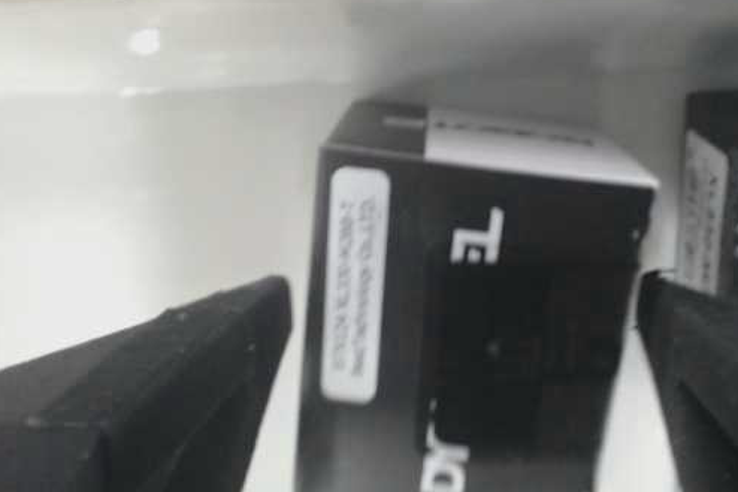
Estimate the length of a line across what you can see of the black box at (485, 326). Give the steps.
Real size: about 4.6 cm
Edge pixels: (308, 297), (622, 349)
Size in the image = sqrt((622 - 308)^2 + (349 - 297)^2) = 318 px
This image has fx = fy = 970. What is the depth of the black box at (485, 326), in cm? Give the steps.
Distance = focal length * real size / size in the image = 970 * 4.6 / 318 = 14.0 cm
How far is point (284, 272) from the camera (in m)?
0.193
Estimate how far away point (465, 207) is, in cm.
13.4
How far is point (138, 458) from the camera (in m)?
0.097
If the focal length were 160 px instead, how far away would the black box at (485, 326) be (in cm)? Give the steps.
Distance = focal length * real size / size in the image = 160 * 4.6 / 318 = 2.3 cm
